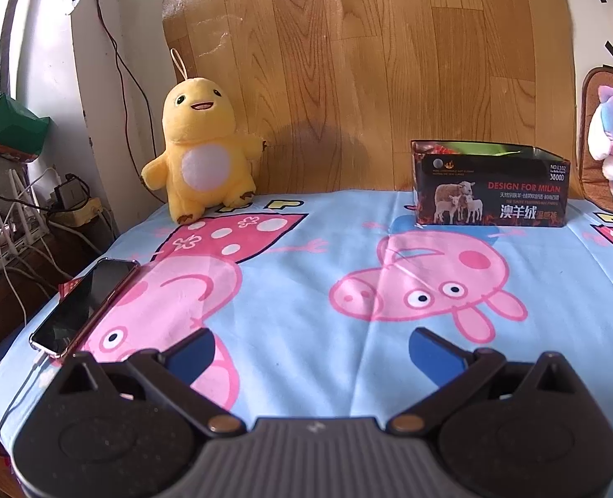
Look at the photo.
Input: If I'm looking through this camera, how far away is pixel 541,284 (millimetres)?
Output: 206
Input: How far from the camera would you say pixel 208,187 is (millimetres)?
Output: 434
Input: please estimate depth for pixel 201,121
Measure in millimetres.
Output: 381
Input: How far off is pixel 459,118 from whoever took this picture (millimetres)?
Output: 430
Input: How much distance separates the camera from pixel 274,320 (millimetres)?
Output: 226
